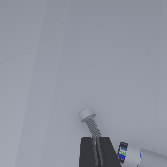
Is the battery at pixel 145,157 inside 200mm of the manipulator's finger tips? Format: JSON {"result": true}
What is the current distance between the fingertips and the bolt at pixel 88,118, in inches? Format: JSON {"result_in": 4.2}
